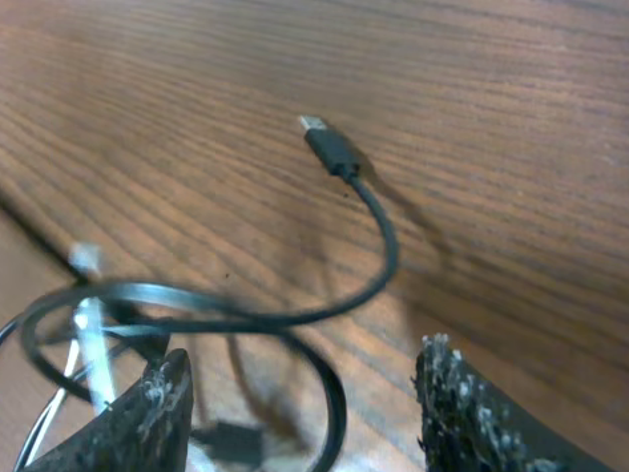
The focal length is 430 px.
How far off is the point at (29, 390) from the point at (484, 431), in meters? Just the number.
0.24
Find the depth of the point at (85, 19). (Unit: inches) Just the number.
13
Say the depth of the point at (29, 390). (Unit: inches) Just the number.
9
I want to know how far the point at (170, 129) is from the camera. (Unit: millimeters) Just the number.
249
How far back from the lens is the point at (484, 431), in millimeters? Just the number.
68
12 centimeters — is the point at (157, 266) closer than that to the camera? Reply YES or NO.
NO
